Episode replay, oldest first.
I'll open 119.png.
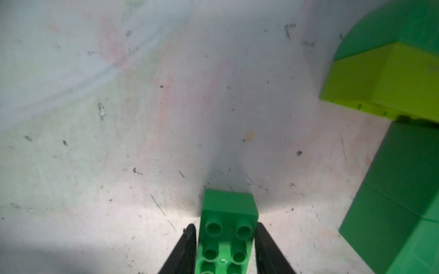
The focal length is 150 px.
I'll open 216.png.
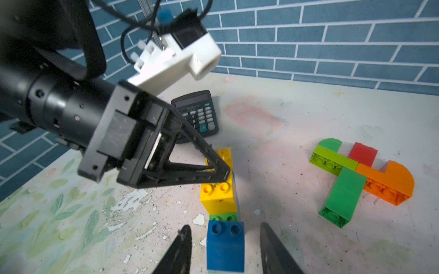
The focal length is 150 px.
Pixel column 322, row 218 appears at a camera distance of 23.9cm.
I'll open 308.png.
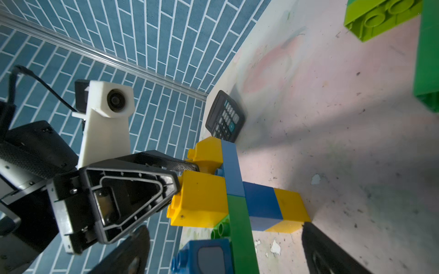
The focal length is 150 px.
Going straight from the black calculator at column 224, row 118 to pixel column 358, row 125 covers 28.9cm.
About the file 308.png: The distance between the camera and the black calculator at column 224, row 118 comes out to 40.4cm.
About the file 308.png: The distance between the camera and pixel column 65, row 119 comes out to 57.5cm.
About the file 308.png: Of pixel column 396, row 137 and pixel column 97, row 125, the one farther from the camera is pixel column 97, row 125.
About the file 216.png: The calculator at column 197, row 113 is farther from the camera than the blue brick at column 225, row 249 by 30.2cm.
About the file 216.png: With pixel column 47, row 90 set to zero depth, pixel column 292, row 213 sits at 14.1cm.
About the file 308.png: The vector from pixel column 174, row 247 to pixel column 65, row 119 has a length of 63.3cm.
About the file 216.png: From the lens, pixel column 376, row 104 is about 37.1cm away.
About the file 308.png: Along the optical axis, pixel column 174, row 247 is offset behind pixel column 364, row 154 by 52.3cm.
